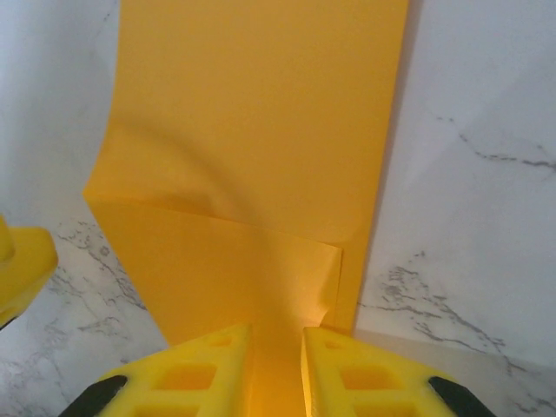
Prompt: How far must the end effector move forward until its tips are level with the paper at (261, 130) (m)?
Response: The paper at (261, 130) lies ahead of the gripper tips, along the gripper axis, by 0.03 meters.

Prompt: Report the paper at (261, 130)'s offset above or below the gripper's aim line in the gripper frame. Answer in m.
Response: The gripper's vertical error to the paper at (261, 130), expressed in its own frame, is 0.05 meters up.

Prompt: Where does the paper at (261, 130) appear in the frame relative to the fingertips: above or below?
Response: In the frame, the paper at (261, 130) is above the fingertips.

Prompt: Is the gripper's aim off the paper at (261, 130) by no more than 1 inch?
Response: no

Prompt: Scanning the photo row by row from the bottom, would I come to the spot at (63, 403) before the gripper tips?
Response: Yes.

